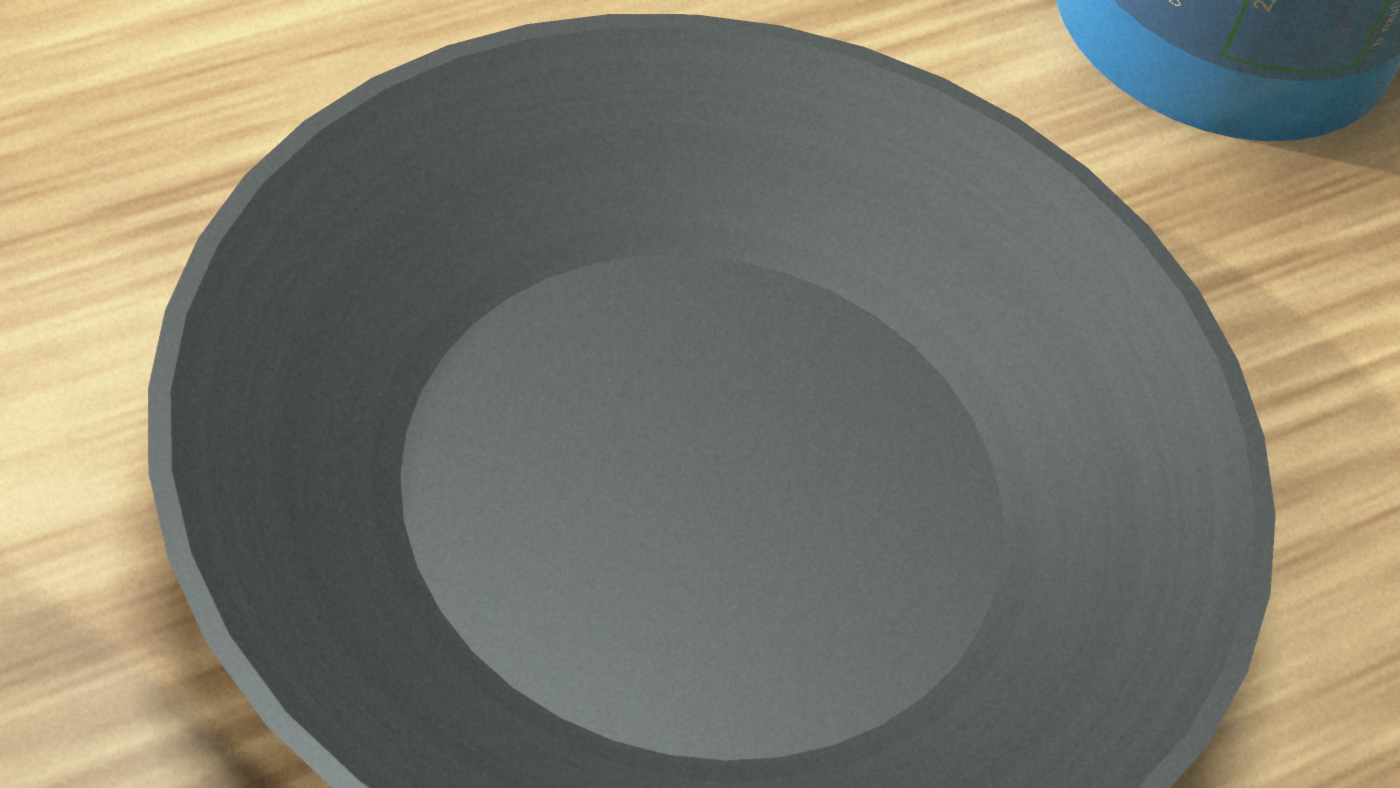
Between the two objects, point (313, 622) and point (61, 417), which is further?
point (61, 417)

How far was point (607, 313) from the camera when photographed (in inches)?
14.13

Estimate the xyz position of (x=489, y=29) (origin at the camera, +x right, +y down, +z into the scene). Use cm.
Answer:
(-3.5, -6.1, 39.7)

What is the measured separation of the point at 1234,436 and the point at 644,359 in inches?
3.44

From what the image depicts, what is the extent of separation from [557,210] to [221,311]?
0.196ft

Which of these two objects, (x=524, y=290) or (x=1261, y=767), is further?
(x=524, y=290)

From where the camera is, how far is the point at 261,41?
38.8 cm

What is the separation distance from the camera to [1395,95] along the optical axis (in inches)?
16.56

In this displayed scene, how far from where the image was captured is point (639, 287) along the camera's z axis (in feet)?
1.191

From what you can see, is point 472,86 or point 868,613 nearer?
point 868,613

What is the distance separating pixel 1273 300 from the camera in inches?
15.21

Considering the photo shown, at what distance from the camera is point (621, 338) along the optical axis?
35.6 centimetres

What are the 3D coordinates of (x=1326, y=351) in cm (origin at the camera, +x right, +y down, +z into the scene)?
(10.1, -0.7, 38.1)

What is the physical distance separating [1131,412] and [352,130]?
12.3cm

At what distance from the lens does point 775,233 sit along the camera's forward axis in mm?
370

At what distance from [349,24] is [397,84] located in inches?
1.66

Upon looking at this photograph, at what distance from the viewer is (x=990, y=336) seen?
362mm
